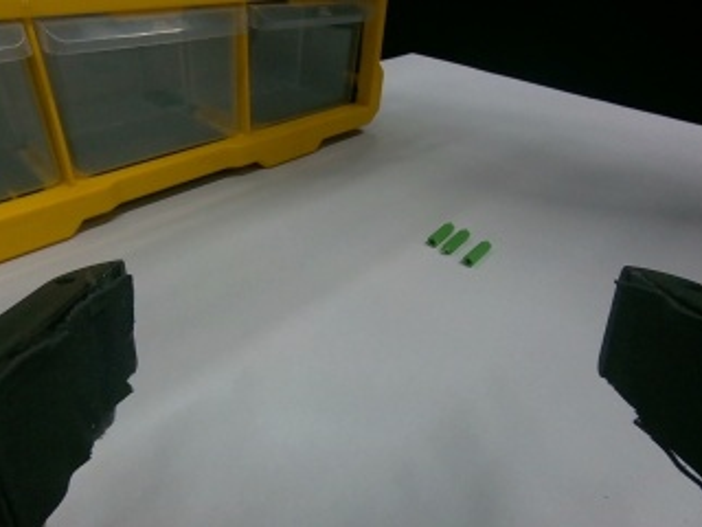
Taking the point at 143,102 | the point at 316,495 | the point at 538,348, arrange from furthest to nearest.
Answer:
1. the point at 143,102
2. the point at 538,348
3. the point at 316,495

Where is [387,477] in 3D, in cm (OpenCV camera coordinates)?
(1.2, 7.2, 16.1)

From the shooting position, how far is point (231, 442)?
0.164m

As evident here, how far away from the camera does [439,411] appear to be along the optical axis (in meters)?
0.187

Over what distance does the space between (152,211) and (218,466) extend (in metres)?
0.175

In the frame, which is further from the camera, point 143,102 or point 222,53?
point 222,53

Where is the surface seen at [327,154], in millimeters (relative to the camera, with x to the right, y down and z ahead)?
(-19, -85, 373)

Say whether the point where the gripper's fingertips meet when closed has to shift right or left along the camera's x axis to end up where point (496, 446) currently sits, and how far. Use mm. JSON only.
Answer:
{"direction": "right", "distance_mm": 50}

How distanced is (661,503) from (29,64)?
0.311 metres

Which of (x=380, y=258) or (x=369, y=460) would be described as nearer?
(x=369, y=460)

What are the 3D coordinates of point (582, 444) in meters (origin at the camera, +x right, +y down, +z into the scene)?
(0.086, 0.068, 0.182)

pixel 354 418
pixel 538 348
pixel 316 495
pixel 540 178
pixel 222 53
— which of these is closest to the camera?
pixel 316 495

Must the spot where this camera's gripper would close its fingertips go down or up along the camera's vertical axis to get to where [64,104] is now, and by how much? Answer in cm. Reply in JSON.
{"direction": "up", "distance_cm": 8.7}

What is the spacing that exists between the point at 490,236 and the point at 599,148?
0.215 metres

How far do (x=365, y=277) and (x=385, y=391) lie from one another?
7.4 centimetres

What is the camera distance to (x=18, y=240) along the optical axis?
0.230 metres

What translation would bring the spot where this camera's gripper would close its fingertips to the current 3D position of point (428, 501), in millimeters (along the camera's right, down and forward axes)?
(22, 71, 43)

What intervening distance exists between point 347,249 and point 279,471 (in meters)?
0.138

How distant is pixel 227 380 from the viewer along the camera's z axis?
0.185 metres

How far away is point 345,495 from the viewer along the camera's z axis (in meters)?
0.155

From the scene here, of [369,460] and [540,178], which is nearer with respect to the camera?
[369,460]

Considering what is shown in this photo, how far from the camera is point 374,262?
0.262 m

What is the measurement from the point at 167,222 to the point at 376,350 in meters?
0.146

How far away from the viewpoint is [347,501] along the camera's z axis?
15.3cm

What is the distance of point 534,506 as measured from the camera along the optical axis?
160mm

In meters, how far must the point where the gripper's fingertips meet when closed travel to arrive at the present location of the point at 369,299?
0.124

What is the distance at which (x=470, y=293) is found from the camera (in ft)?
0.820
